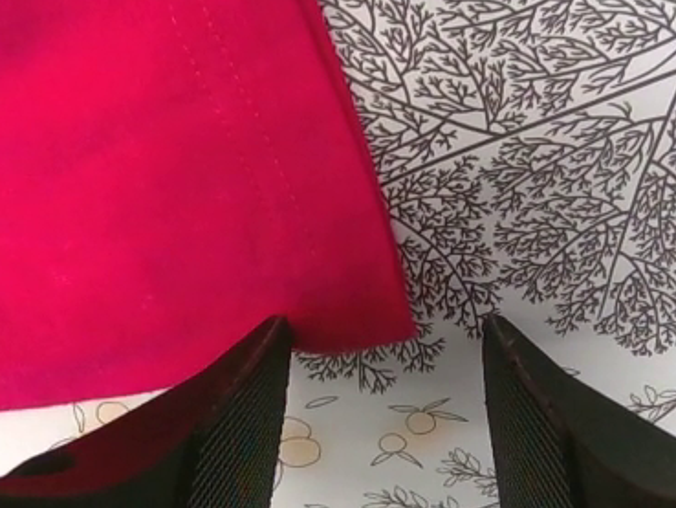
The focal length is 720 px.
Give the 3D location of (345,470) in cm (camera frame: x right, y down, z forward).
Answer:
(0.2, 5.1, 17.2)

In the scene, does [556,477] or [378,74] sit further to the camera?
[378,74]

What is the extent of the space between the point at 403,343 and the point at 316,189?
39mm

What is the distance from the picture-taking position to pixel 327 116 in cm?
13.3

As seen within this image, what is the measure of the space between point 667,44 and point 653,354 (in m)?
0.065

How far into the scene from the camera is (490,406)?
0.142 m

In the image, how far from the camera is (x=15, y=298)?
15.8cm

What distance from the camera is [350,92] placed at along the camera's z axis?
0.131 m

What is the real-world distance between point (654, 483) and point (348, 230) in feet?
0.281

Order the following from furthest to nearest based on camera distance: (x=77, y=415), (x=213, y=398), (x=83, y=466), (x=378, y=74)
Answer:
(x=77, y=415) > (x=378, y=74) > (x=213, y=398) > (x=83, y=466)

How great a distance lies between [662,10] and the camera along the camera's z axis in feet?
0.386

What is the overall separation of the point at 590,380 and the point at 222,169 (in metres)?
0.089

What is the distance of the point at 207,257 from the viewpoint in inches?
5.86

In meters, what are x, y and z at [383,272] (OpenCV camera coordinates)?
(0.009, 0.004, 0.146)

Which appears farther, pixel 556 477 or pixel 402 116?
pixel 402 116

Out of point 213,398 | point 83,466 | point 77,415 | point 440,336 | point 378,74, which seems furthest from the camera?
point 77,415

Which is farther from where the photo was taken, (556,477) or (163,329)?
(163,329)

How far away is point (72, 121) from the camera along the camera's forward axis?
0.456 ft

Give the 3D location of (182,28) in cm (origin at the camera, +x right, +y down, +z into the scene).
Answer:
(-2.7, -4.0, 12.8)

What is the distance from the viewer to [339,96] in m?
0.131

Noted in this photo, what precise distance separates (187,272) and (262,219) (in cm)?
2.1

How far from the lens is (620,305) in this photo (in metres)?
0.144

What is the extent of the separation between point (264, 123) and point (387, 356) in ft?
0.185
